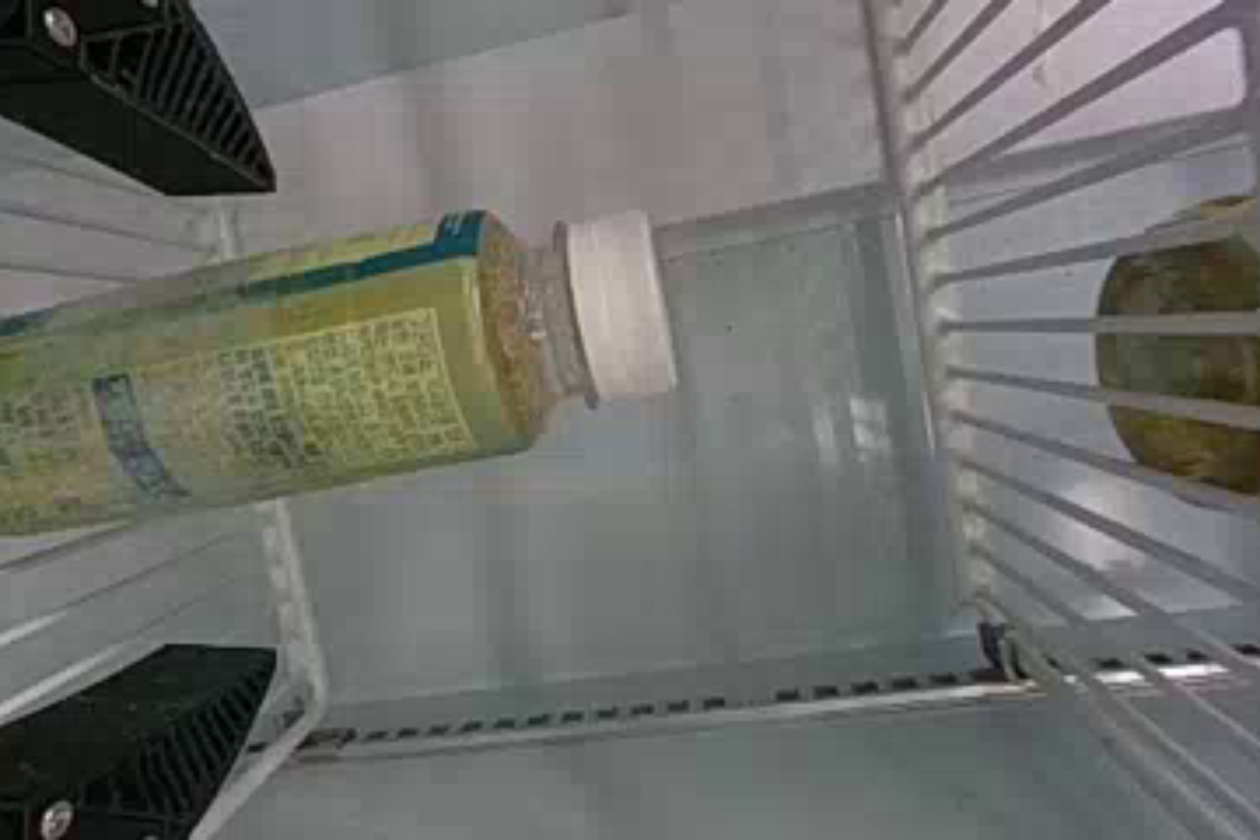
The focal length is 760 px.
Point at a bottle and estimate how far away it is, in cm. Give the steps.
Pixel: (369, 358)
Endpoints: (265, 258), (309, 488)
Size in the image = sqrt((309 - 265)**2 + (488 - 258)**2) = 234 px
Physical size ~ 5.1 cm
Distance from the camera = focal length * physical size / size in the image = 760 * 5.1 / 234 = 16.6 cm
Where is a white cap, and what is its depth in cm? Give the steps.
Pixel: (610, 250)
Endpoints: (604, 217), (636, 393)
Size in the image = sqrt((636 - 604)**2 + (393 - 217)**2) = 179 px
Physical size ~ 3.7 cm
Distance from the camera = focal length * physical size / size in the image = 760 * 3.7 / 179 = 15.7 cm
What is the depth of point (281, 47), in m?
0.327
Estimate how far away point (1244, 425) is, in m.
0.134
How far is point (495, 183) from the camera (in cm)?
31.1
